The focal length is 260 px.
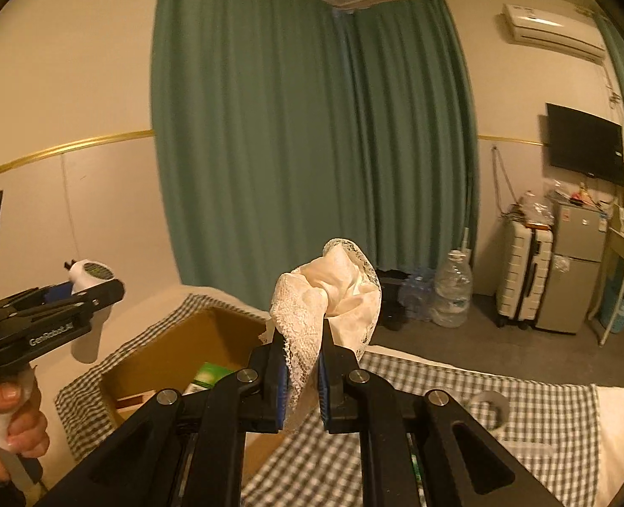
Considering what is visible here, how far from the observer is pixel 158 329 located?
23.90 inches

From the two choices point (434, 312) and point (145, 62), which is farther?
point (434, 312)

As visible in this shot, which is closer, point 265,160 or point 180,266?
point 180,266

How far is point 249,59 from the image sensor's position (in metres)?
0.966

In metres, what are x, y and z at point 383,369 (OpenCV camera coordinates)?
(0.133, 0.212, 0.431)

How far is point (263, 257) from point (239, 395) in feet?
3.846

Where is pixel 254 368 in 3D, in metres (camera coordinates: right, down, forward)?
(-0.019, 0.040, 0.082)

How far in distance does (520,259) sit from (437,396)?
1.552 metres

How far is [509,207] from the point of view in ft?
4.534

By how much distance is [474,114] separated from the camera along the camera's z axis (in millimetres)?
1333

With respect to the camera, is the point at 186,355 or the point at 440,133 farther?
the point at 440,133

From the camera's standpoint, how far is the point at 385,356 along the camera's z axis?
0.457m

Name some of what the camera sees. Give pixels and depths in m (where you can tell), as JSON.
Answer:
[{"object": "tape roll", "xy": [488, 405], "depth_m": 0.302}, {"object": "checked cloth", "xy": [513, 397]}, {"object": "cream lace-edged cloth", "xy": [327, 291]}]

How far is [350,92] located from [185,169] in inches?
58.95

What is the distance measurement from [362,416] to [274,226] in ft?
4.029

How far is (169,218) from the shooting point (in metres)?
0.884

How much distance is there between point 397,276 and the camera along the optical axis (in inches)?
82.51

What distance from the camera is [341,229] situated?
187.7cm
